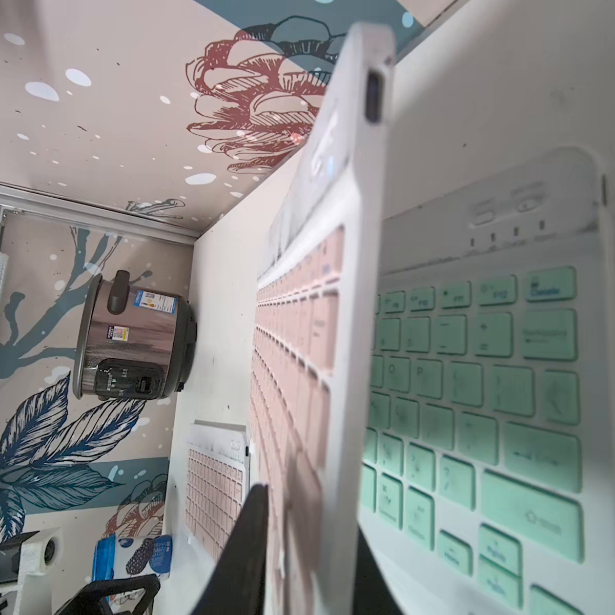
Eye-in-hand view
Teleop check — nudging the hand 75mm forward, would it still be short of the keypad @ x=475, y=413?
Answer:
No.
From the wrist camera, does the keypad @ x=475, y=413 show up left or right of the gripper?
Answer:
Right, as far as I can tell.
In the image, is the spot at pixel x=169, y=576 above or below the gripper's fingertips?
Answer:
The spot at pixel x=169, y=576 appears below the gripper's fingertips in the image.
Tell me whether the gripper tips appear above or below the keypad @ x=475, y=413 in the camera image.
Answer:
In the camera image, the gripper tips are below the keypad @ x=475, y=413.
